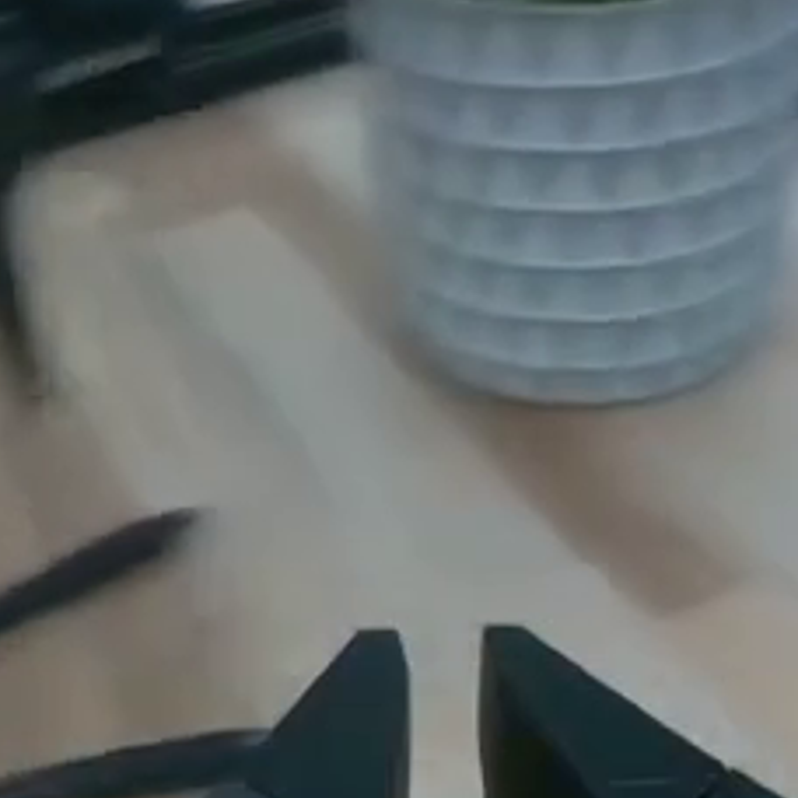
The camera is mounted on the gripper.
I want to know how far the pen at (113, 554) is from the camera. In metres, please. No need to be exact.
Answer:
approximately 0.32 metres
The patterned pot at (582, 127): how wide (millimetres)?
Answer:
approximately 120 millimetres
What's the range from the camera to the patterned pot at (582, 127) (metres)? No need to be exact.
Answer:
approximately 0.29 metres
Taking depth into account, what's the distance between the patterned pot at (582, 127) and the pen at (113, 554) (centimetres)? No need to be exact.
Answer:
approximately 17 centimetres
